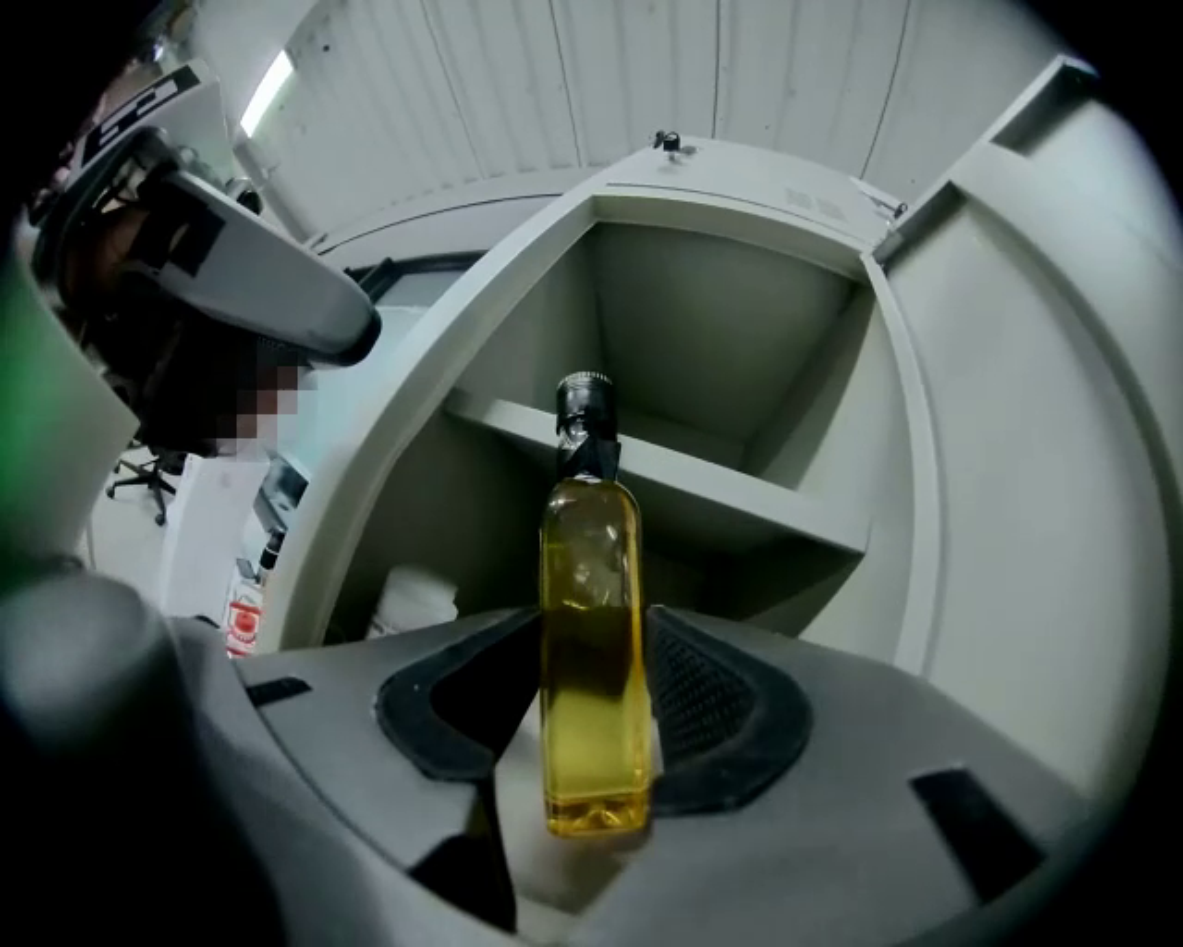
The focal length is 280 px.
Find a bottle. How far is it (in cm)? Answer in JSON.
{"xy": [594, 648], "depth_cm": 8.7}
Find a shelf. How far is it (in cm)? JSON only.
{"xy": [740, 494], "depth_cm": 14.0}
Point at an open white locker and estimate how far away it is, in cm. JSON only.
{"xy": [731, 352], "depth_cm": 33.3}
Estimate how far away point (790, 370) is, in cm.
31.3
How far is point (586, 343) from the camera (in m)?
0.376
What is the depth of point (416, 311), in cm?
151.6
